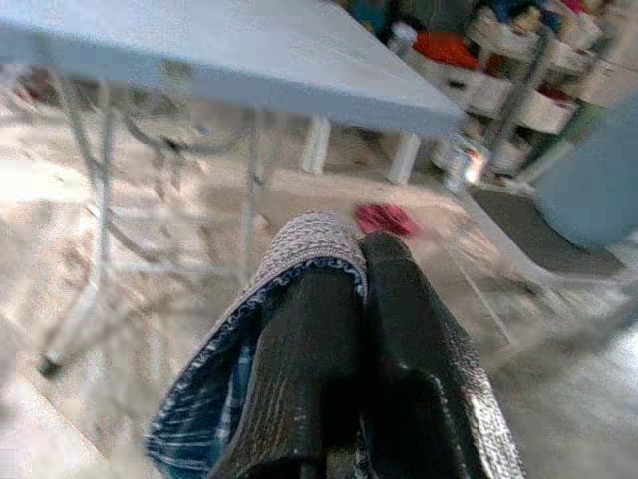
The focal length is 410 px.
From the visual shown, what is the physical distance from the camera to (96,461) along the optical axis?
0.756 metres

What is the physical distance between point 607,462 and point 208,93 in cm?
122.9

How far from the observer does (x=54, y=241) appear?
1116mm

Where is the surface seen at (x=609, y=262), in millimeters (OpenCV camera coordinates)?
(704, 69, 978)

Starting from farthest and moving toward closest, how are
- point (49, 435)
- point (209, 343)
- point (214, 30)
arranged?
point (49, 435), point (214, 30), point (209, 343)

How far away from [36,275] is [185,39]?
84.9cm

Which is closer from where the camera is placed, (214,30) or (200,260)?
(214,30)

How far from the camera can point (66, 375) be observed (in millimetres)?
851

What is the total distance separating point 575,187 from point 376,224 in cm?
68.1

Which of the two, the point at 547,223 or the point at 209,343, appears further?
the point at 547,223

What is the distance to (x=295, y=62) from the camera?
51.3 cm

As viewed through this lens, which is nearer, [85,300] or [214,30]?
[214,30]

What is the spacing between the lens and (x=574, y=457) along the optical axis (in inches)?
38.82

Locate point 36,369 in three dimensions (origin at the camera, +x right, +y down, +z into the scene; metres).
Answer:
(-0.591, 0.282, 0.845)

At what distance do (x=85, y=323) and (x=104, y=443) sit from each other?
0.941 feet

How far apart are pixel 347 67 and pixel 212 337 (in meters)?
0.552

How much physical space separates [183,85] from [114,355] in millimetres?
707

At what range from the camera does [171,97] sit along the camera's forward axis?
44.9cm

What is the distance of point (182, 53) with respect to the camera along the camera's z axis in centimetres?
43.1

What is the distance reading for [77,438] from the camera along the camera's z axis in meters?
0.775

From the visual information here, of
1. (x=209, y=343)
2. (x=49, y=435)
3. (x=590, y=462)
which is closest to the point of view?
(x=209, y=343)

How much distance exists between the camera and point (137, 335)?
37.66 inches

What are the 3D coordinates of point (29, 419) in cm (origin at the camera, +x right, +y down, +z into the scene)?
(-55.7, 35.6, 77.9)
